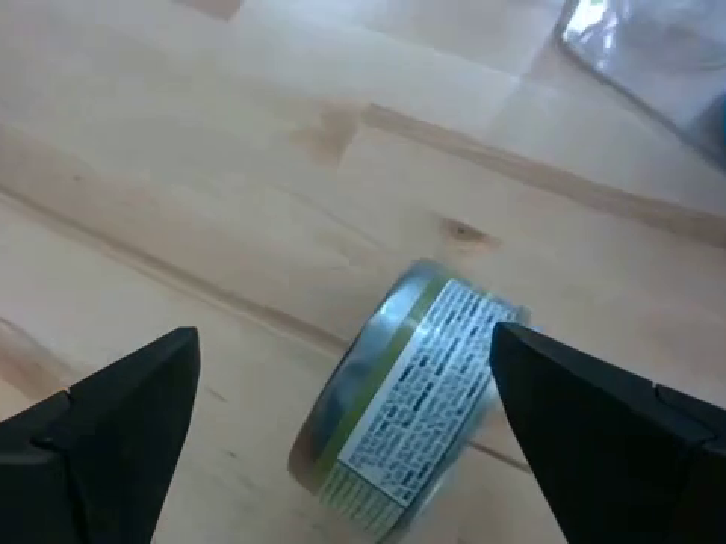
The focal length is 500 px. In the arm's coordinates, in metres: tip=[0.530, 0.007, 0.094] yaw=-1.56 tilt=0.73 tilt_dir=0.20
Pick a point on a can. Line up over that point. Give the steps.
Can: at (412, 396)
Where the gripper would land: (362, 370)
Offset right in the image ~ 0.012 m
Offset up in the image ~ -0.007 m
Image right, in the arm's axes = (cos(yaw), sin(yaw)) = (cos(-1.56), sin(-1.56)) = (0.011, -1.000)
Image up, in the arm's axes = (-sin(yaw), cos(yaw)) = (1.000, 0.011)
Move = offset right * image right + offset up * image up = 0.012 * (0.011, -1.000) + (-0.007) * (1.000, 0.011) = (-0.007, -0.012) m
Goal = tip + move = (0.530, 0.007) + (-0.007, -0.012) = (0.523, -0.005) m
Distance to move = sqrt((-0.007)**2 + (-0.012)**2) = 0.014 m
Lined up to begin with (within 0.02 m)? 0.014 < 0.02, so yes
